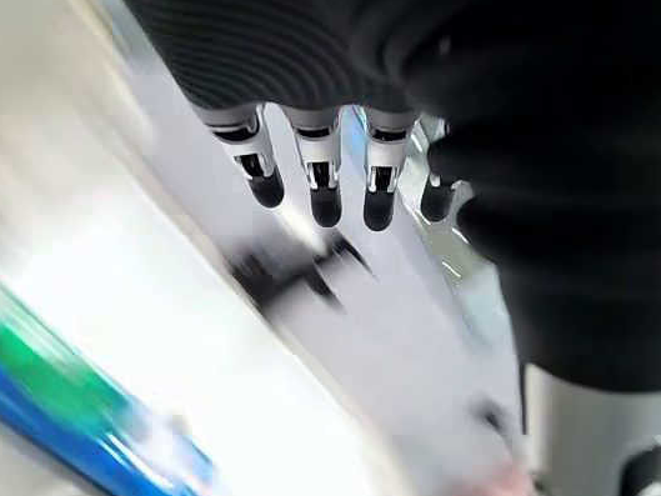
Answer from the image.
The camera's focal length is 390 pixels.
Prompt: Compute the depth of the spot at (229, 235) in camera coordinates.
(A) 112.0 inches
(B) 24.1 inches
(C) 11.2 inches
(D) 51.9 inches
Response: (B)

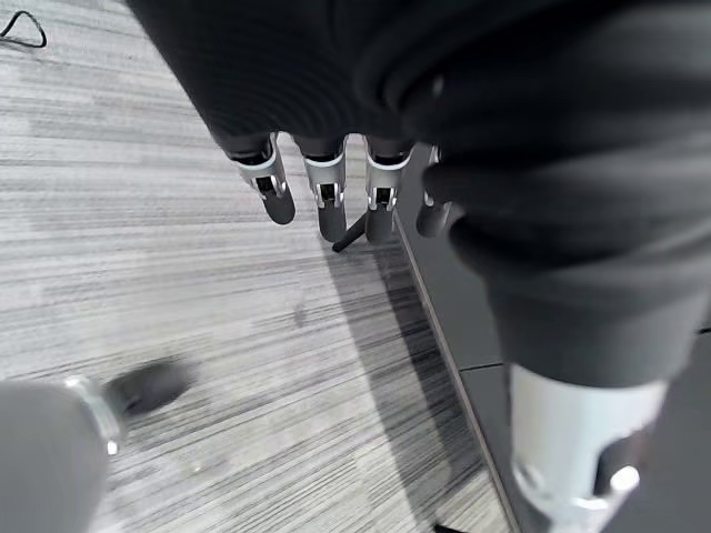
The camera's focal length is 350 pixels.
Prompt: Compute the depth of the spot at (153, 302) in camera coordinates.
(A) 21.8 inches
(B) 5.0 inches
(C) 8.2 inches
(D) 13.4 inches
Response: (A)

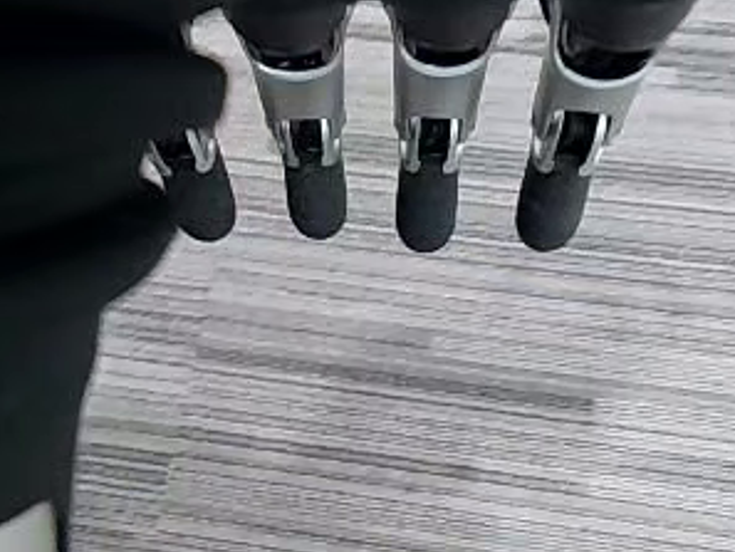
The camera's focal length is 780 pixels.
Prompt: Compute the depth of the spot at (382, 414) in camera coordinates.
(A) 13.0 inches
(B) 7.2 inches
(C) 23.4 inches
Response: (C)

